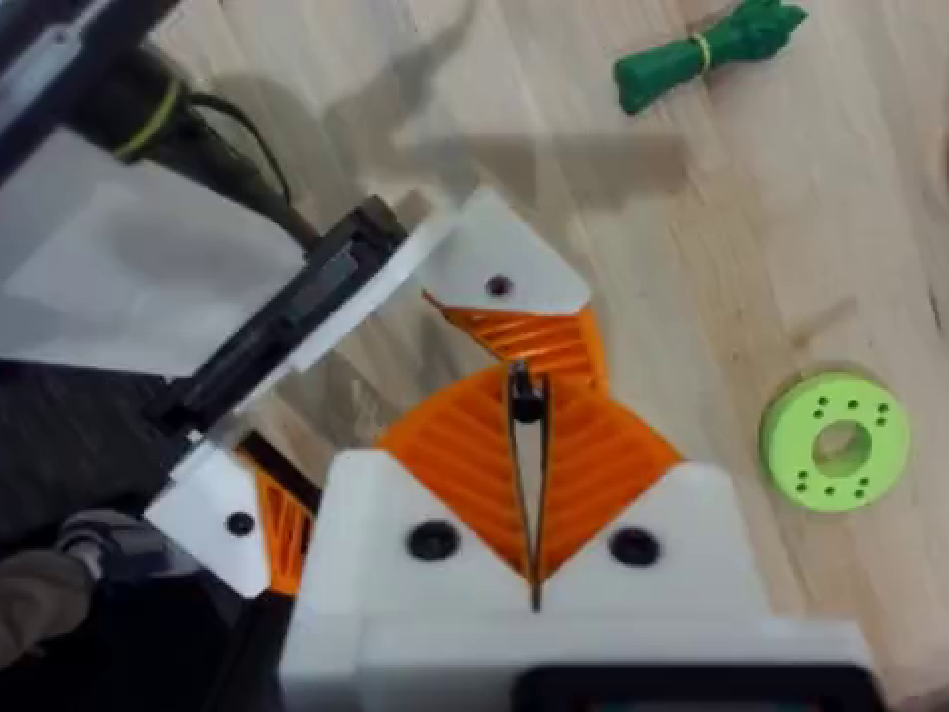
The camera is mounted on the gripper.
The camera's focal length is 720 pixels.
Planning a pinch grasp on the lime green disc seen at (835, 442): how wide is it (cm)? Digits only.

9.0

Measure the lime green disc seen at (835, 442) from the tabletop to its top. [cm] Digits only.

2.1

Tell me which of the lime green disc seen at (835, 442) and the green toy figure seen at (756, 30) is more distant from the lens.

lime green disc

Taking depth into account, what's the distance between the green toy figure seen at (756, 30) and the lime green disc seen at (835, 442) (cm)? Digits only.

25.4

